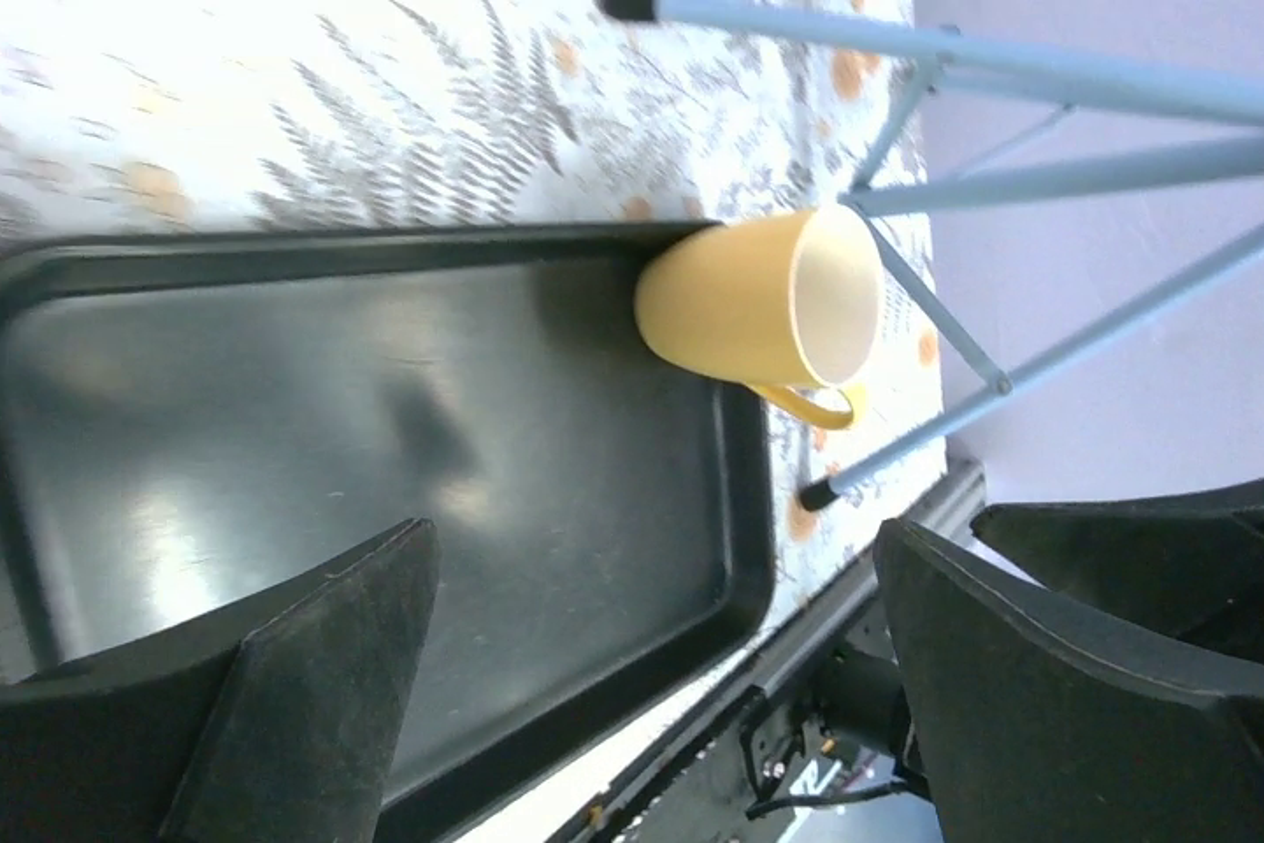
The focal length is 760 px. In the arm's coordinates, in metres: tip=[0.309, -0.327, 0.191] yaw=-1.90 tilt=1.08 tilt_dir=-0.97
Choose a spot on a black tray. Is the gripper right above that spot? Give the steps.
Black tray: pixel (227, 399)
Going straight down, the gripper lands at: (289, 450)
Error right in the picture ≈ -0.019 m
Error up in the picture ≈ 0.019 m
Picture right, in the arm's axes = (cos(yaw), sin(yaw)) = (cos(-1.90), sin(-1.90)) = (-0.323, -0.946)
Picture up, in the arm's axes = (-sin(yaw), cos(yaw)) = (0.946, -0.323)
Move = error right × picture right + error up × picture up = -0.019 × (-0.323, -0.946) + 0.019 × (0.946, -0.323) = (0.024, 0.012) m
Target = tip + move = (0.309, -0.327) + (0.024, 0.012) = (0.333, -0.315) m
Distance to move = √(0.024² + 0.012²) = 0.027 m
Lined up (within 0.02 m)? 0.027 ≥ 0.02, so no
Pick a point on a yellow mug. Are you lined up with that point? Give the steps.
Yellow mug: pixel (759, 299)
Going straight down, the gripper lands at: (289, 450)
Error right in the picture ≈ 0.158 m
Error up in the picture ≈ 0.058 m
Picture right, in the arm's axes = (cos(yaw), sin(yaw)) = (cos(-1.90), sin(-1.90)) = (-0.323, -0.946)
Picture up, in the arm's axes = (-sin(yaw), cos(yaw)) = (0.946, -0.323)
Move = error right × picture right + error up × picture up = 0.158 × (-0.323, -0.946) + 0.058 × (0.946, -0.323) = (0.004, -0.168) m
Target = tip + move = (0.309, -0.327) + (0.004, -0.168) = (0.313, -0.495) m
Distance to move = √(0.004² + (-0.168)²) = 0.168 m
Lined up (within 0.02 m)? 0.168 ≥ 0.02, so no
